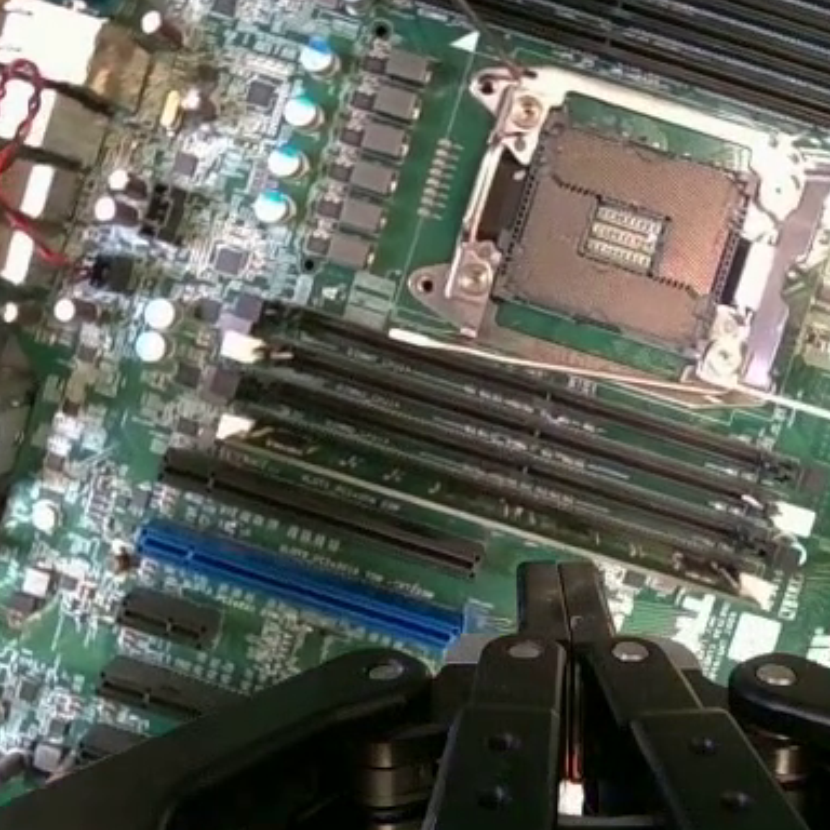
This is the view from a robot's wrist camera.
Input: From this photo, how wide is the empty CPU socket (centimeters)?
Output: 5.7 centimeters
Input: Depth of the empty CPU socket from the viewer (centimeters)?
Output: 22.9 centimeters
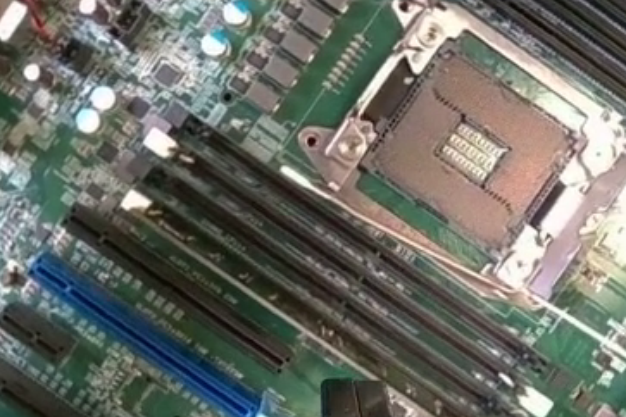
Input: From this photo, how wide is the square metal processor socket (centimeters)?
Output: 5.8 centimeters
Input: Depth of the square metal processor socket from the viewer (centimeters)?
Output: 23.3 centimeters
